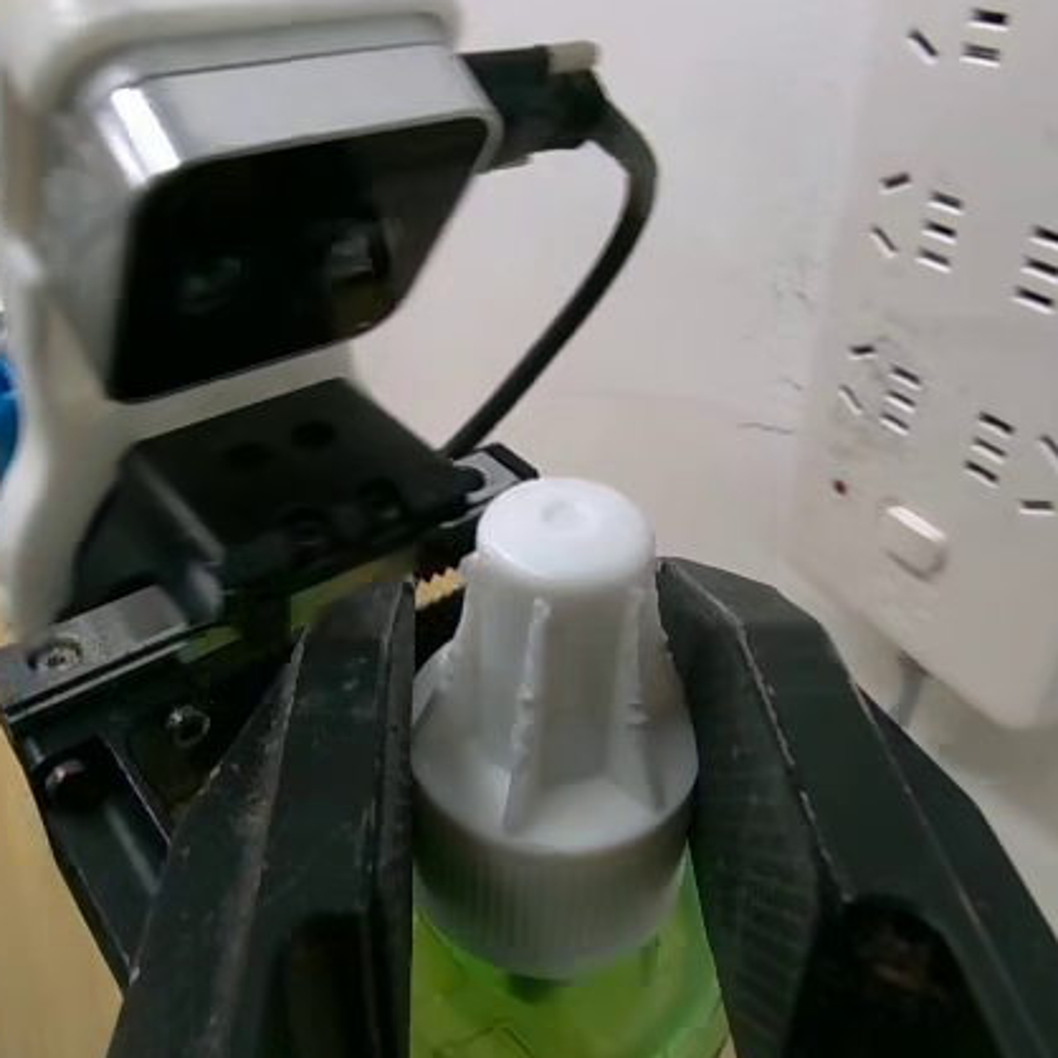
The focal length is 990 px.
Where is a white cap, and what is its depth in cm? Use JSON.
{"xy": [550, 717], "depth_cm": 7.9}
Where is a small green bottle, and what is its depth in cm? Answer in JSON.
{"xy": [563, 958], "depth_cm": 8.5}
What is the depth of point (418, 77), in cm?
9.7
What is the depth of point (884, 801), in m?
0.06
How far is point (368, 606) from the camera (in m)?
0.09
